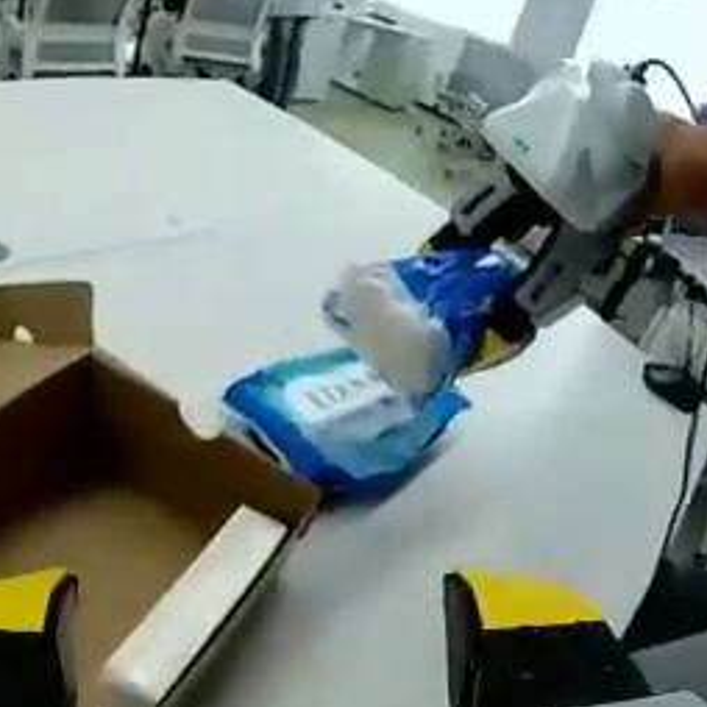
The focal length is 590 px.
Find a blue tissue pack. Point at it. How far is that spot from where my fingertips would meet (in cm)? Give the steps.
Where the fingertips would meet: at (255, 547), depth ≈ 12.4 cm
Blue tissue pack: at (315, 410), depth ≈ 40.8 cm
Ahead = object depth - fingertip depth = 40.8 - 12.4 = 28.4 cm
Right of the fingertips ≈ 3.7 cm
Down from the fingertips ≈ 1.2 cm
Distance = sqrt(ahead^2 + right^2 + down^2) = sqrt(28.4^2 + 3.7^2 + 1.2^2) = 28.7 cm
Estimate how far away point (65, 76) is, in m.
2.404
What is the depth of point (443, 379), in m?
0.310
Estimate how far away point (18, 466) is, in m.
0.300
